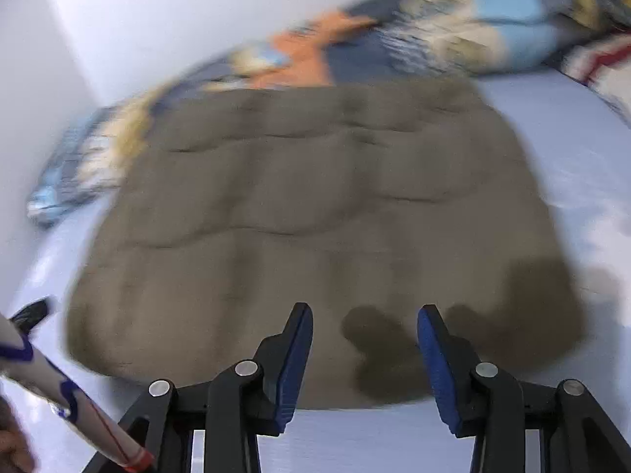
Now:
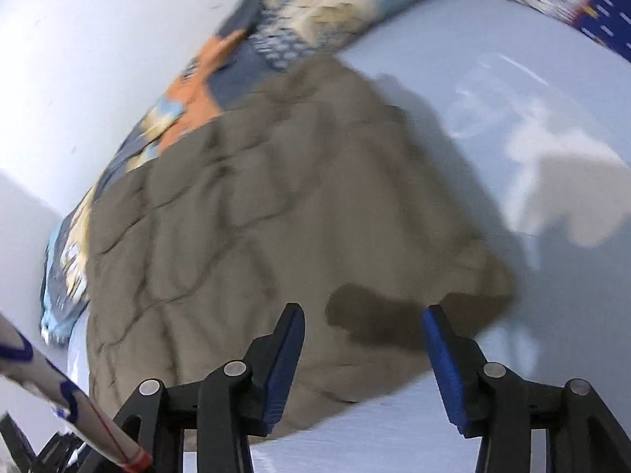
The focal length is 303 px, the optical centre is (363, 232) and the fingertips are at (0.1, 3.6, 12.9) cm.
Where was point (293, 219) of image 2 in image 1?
[440, 212]
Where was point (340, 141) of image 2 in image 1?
[494, 167]
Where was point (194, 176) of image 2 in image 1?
[321, 126]
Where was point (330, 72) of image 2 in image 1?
[475, 101]
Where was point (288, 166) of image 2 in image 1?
[444, 165]
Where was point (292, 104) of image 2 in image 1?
[435, 111]
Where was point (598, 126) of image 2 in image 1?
out of view
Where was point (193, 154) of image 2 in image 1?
[325, 106]
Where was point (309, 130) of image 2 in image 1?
[464, 144]
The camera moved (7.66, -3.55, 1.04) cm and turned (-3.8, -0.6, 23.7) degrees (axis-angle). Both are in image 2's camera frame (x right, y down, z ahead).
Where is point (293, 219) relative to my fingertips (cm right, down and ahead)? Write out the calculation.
Match in image 1: (440, 212)
Lens distortion: small
Corrected for the turn = (440, 212) rotated by (3.8, 0.6, -23.7) degrees = (425, 162)
Parallax in x = 425 − 293 = 132 px
Pixels from centre = 425 − 363 = 62 px
Depth = (focal length × move right − pixels from centre × move ahead) ÷ parallax = (303 × 7.66 − 62 × 1.04) ÷ 132 = (2320.98 − 64.48) ÷ 132 = 2256.5 ÷ 132 = 17.1 cm
Right of the camera = (x − centre x) × depth ÷ focal length = (293 − 363) × 17.1 ÷ 303 = -4.0 cm
Down from the camera = (y − centre y) × depth ÷ focal length = (219 − 232) × 17.1 ÷ 303 = -0.7 cm
From the fingertips = (right, down, depth) − fingertips = (-4.0, -0.7, 17.1) − (0.1, 3.6, 12.9) = (-4.1, -4.3, 4.2) cm
Between the fingers? no
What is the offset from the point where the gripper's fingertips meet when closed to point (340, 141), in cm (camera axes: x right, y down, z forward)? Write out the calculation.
Match in image 1: (494, 167)
Lens distortion: too large to triangulate
Estimated depth ≈ 18.0 cm
Right of the camera ≈ -1.4 cm
Down from the camera ≈ -5.6 cm
From the fingertips = (right, down, depth) − fingertips = (-1.4, -5.6, 18.0) − (0.1, 3.6, 12.9) = (-1.5, -9.2, 5.1) cm
Between the fingers? no
